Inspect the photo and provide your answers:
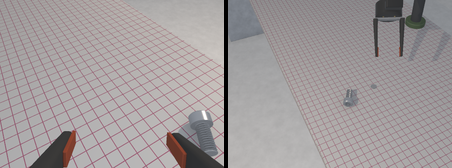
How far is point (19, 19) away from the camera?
0.550 m

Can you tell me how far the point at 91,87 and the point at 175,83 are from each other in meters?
0.158

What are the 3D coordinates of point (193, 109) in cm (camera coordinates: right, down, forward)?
(13.5, 4.2, 31.3)

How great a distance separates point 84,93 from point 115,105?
63 millimetres

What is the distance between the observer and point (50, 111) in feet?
1.060

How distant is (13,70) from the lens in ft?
1.310

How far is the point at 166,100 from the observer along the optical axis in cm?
32.9

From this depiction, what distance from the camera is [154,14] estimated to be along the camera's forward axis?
1.863 metres

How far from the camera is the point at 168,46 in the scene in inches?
17.02

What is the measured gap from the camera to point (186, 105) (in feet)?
1.046

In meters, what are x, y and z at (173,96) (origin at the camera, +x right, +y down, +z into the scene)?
(0.108, 0.022, 0.334)

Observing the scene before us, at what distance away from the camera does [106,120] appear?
1.004ft

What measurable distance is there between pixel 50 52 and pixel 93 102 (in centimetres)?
18.5

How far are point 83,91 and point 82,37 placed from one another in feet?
0.590

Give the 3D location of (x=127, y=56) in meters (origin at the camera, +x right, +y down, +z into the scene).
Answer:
(0.034, -0.060, 0.413)

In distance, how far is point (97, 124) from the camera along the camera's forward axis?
302 mm
